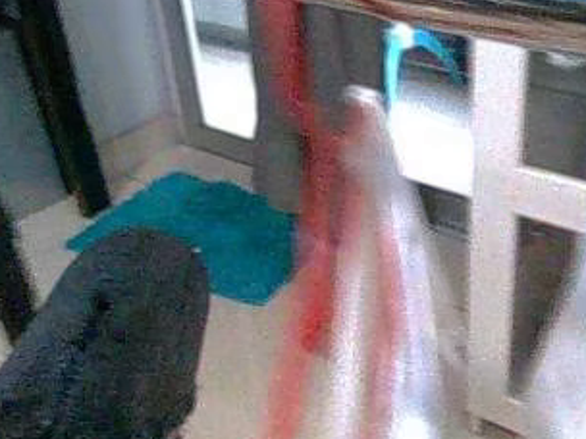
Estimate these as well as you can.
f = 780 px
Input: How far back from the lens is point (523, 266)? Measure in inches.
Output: 36.3in
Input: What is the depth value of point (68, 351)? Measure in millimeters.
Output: 72mm
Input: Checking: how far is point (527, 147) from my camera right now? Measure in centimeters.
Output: 83.3cm
